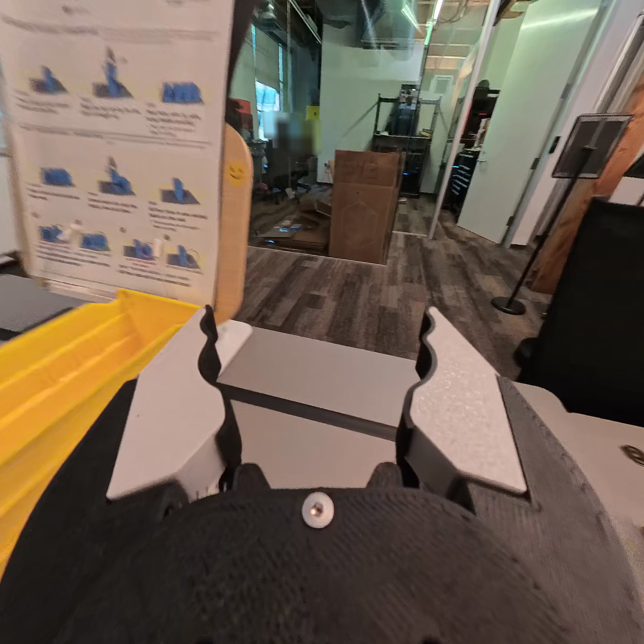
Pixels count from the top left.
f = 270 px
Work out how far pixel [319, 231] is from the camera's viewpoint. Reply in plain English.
About 3.06 m from the camera.
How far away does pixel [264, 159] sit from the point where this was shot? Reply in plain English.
It's 4.92 m away.
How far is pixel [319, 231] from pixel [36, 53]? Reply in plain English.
Close to 2.85 m.
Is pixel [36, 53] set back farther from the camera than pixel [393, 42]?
no
